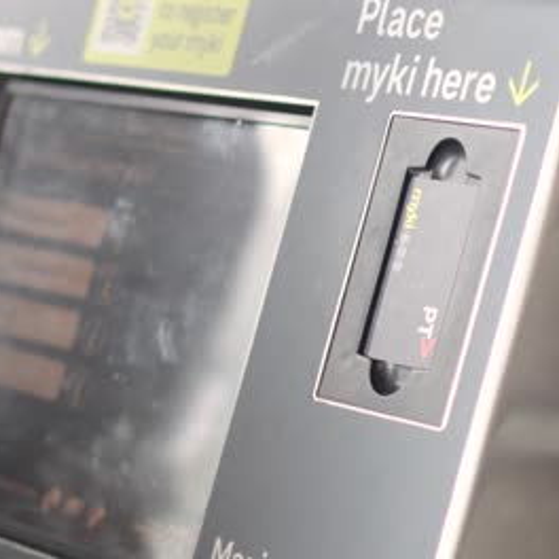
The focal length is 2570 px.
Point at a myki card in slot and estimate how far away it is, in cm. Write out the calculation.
Position in the image: (420, 272)
Endpoints: (397, 363), (445, 183)
Apparent span = √((445 − 397)² + (363 − 183)²) = 186 px
Physical span ≈ 8.2 cm
Distance = focal length × physical span ÷ apparent span = 2570 × 8.2 ÷ 186 = 113.3 cm
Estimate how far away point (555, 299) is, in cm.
110.7
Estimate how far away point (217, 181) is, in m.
1.248
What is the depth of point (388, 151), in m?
1.154
